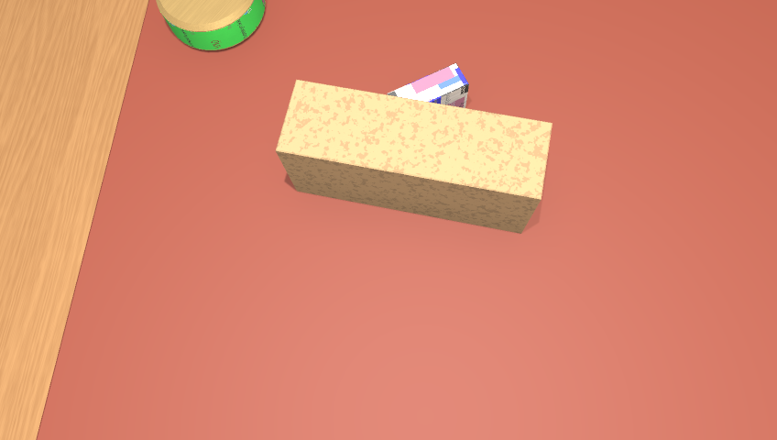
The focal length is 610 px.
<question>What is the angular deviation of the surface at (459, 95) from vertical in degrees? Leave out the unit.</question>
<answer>0</answer>
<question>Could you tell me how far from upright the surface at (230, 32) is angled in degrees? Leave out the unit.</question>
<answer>0</answer>
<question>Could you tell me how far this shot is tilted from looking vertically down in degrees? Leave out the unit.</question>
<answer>18</answer>
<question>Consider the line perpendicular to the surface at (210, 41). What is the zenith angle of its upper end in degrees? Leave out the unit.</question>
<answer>90</answer>
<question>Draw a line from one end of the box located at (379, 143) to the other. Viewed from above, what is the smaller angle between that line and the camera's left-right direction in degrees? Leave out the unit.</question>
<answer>12</answer>
